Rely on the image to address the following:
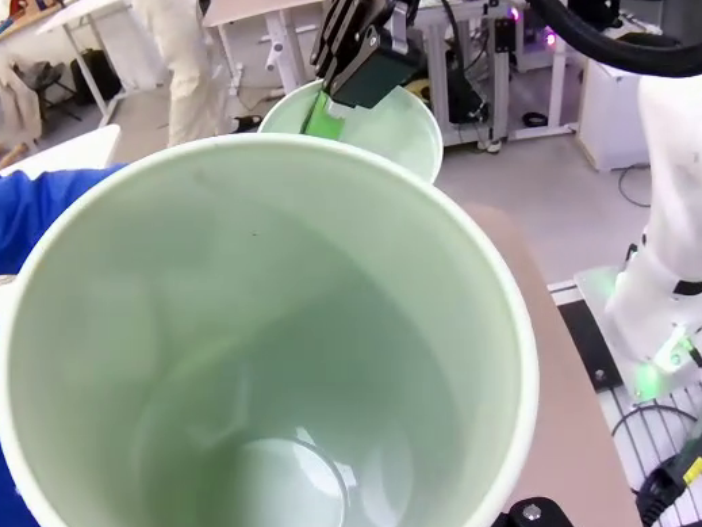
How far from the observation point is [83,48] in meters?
2.970

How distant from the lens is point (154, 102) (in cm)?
309.8

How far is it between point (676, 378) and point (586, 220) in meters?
1.384

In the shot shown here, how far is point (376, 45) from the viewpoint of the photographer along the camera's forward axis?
244 millimetres

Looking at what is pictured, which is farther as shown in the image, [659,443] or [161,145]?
[161,145]

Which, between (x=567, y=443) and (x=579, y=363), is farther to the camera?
(x=579, y=363)

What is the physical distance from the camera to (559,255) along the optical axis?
1.738 m

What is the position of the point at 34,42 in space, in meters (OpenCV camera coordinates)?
(-2.307, -1.679, 2.842)

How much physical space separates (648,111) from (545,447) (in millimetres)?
387

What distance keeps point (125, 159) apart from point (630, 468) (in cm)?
287.0

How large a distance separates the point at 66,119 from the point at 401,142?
3738mm

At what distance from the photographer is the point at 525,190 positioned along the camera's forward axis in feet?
6.526

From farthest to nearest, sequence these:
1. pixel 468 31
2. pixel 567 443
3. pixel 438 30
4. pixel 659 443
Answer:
pixel 468 31 → pixel 438 30 → pixel 659 443 → pixel 567 443

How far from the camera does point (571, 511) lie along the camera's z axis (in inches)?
15.42

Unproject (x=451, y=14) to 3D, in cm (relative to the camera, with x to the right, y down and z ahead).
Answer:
(36.4, -87.9, 156.2)

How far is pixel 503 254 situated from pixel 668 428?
34.8cm

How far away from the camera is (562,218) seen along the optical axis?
1857 millimetres

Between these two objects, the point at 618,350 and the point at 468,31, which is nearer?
the point at 618,350

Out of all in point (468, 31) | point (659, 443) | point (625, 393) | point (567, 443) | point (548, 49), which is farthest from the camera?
point (548, 49)

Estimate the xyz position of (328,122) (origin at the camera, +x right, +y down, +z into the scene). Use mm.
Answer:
(-14, -93, 316)

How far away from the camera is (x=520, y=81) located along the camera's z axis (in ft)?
8.412

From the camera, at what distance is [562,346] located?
512mm

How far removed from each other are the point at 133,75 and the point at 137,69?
61 mm
